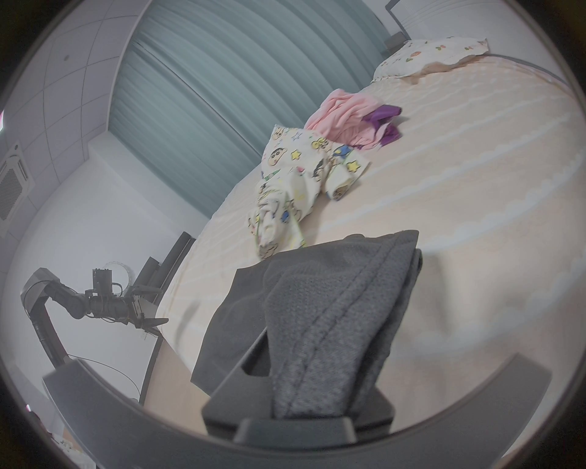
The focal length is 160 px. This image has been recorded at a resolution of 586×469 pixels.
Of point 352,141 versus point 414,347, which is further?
point 352,141

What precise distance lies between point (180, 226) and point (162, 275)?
81.1cm

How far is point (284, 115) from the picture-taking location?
1274 millimetres

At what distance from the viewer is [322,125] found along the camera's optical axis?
28.5cm

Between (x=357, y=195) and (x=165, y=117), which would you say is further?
(x=165, y=117)

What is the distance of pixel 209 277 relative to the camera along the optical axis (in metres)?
0.427

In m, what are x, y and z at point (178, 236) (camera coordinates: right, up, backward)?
(-1.962, -0.020, -2.352)

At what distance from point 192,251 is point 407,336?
44.24 inches

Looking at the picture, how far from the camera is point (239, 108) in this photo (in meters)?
1.251

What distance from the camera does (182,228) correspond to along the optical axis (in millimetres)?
2209

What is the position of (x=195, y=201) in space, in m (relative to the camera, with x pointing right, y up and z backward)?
(-1.603, 0.556, -2.343)

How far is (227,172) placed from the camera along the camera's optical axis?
1856 millimetres

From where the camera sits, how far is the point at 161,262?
6.746 ft

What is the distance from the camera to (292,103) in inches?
46.35

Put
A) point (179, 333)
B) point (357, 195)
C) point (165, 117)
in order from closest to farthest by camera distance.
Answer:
1. point (357, 195)
2. point (179, 333)
3. point (165, 117)

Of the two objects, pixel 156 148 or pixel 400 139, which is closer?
pixel 400 139

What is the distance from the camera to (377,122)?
0.254 meters

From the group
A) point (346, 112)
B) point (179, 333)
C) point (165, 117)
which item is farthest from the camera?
point (165, 117)

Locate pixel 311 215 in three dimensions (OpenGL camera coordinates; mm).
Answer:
(31, 33, -262)

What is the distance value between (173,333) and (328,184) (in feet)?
1.959

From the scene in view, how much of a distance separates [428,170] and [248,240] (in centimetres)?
37.7

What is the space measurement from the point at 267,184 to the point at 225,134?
1.727 meters
